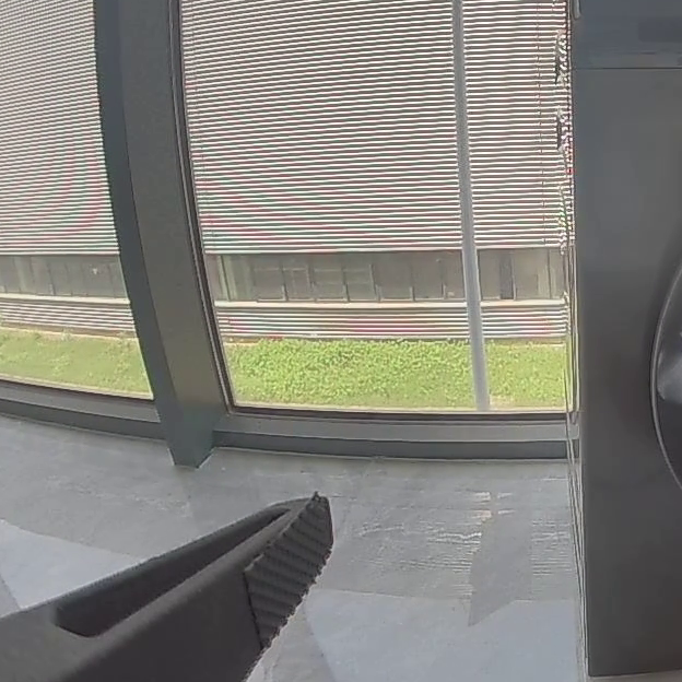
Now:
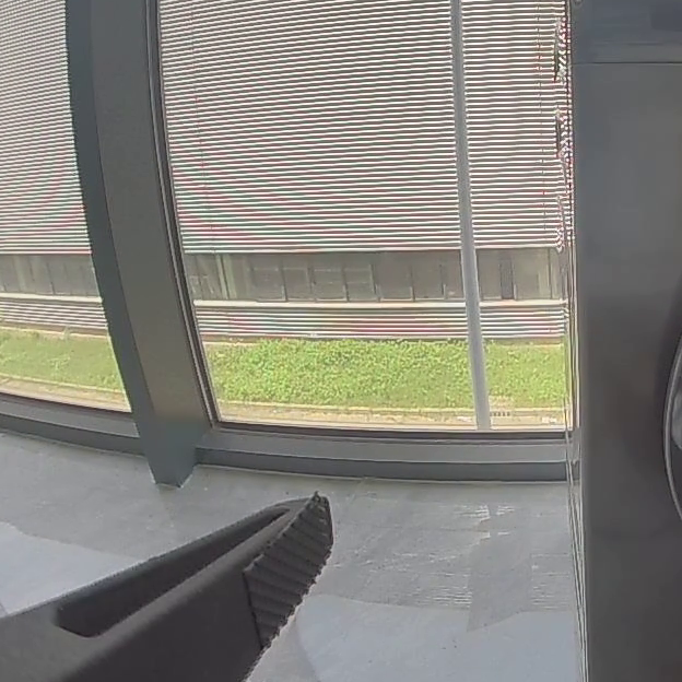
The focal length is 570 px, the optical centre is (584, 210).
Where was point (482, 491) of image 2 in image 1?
[487, 468]
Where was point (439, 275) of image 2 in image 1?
[440, 276]
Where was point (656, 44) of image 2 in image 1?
[642, 53]
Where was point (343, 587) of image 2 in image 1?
[356, 557]
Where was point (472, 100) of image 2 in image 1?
[473, 105]
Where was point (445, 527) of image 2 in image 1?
[452, 500]
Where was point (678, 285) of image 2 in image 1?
[662, 257]
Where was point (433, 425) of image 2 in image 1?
[439, 410]
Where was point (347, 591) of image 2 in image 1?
[360, 559]
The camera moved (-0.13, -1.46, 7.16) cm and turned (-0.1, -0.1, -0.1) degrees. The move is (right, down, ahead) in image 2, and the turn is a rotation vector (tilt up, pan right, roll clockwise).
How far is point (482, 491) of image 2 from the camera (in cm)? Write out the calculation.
Match in image 1: (487, 468)
Lens distortion: too large to triangulate
Depth by eye ≈ 97.2 cm
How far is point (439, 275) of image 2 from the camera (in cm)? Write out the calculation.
Match in image 1: (440, 276)
Lens distortion: small
Corrected for the turn = (440, 276) rotated by (0.1, 0.1, 0.1) degrees = (441, 275)
Parallax in x = 441 - 439 = 2 px, too small to triangulate
Depth by eye ≈ 101.2 cm
